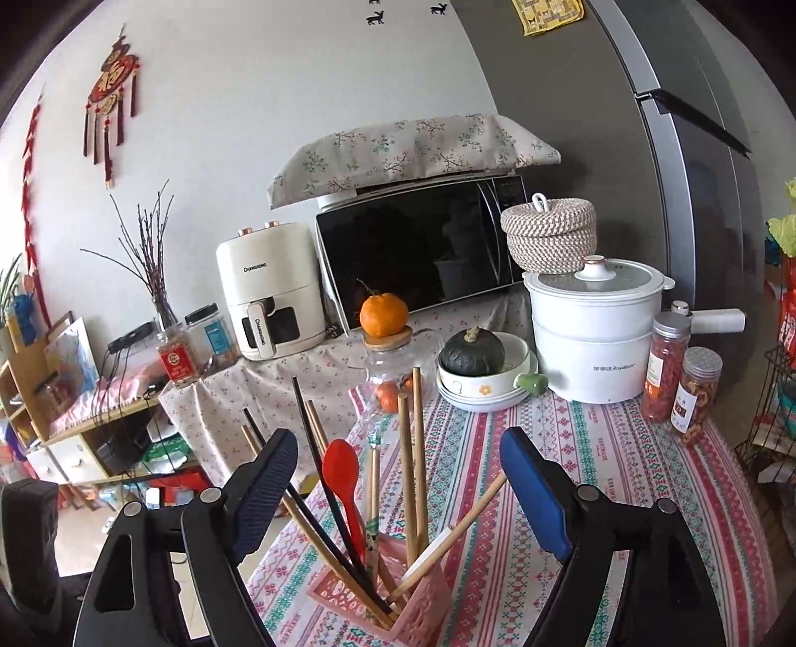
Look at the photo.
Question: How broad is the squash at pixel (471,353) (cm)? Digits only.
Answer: 10.0

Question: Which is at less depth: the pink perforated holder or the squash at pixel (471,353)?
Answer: pink perforated holder

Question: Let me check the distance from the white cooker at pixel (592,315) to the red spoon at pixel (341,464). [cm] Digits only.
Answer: 33.7

